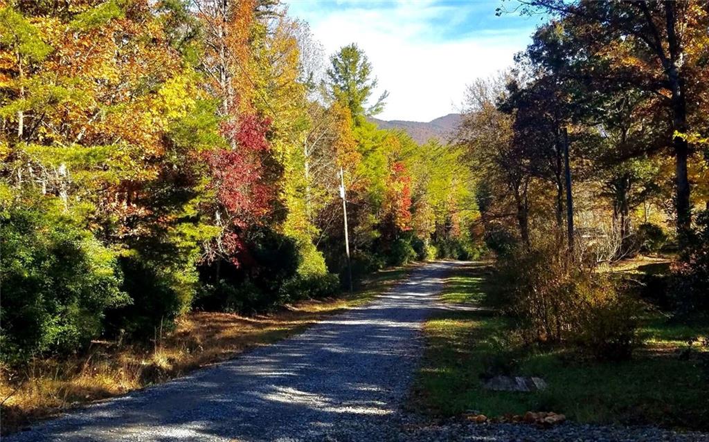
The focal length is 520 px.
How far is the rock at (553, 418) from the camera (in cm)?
670.3
